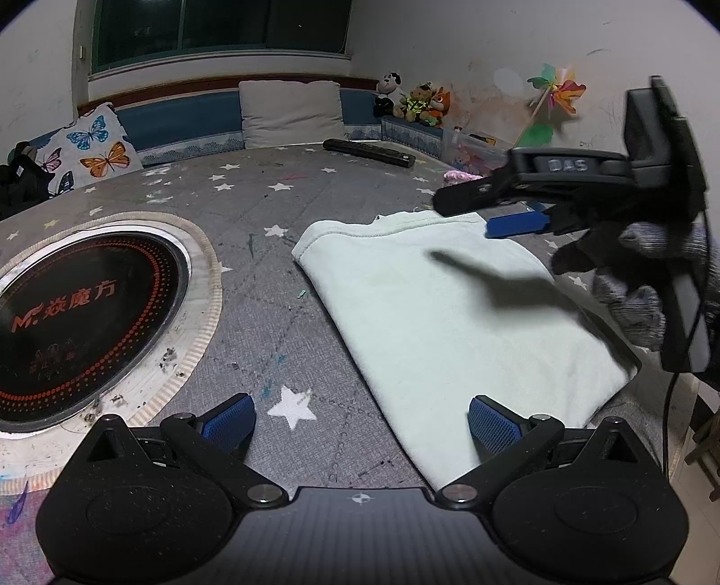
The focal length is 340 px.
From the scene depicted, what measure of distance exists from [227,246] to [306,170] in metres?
0.232

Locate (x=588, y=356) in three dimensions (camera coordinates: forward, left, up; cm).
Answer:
(18.5, -14.9, -2.7)

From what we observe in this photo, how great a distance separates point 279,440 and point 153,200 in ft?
1.140

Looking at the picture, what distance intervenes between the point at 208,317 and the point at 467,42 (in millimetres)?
2071

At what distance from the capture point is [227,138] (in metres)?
1.551

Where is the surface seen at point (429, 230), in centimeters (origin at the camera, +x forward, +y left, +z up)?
(26.8, -5.4, 7.0)

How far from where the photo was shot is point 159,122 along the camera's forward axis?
4.269 feet

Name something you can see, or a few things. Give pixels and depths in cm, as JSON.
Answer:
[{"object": "black remote", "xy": [369, 152], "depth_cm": 52.8}, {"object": "pinwheel", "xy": [558, 92], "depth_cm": 101.4}, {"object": "round black induction hob", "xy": [86, 324], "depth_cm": 18.4}, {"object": "grey star-patterned table cover", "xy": [279, 216], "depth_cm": 32.0}, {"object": "pale mint-green garment", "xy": [450, 324], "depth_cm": 19.6}]

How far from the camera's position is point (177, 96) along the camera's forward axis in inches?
52.80

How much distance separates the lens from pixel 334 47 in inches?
86.06

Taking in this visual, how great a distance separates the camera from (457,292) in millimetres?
215

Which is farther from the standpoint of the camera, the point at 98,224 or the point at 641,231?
the point at 98,224

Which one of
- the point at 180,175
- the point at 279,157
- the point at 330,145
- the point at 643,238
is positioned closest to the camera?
the point at 643,238

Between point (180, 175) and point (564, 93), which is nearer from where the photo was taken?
point (180, 175)

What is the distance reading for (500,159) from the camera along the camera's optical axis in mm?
1301

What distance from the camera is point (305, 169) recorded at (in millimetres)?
449

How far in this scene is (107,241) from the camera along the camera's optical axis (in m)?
0.267

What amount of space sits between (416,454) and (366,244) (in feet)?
0.494
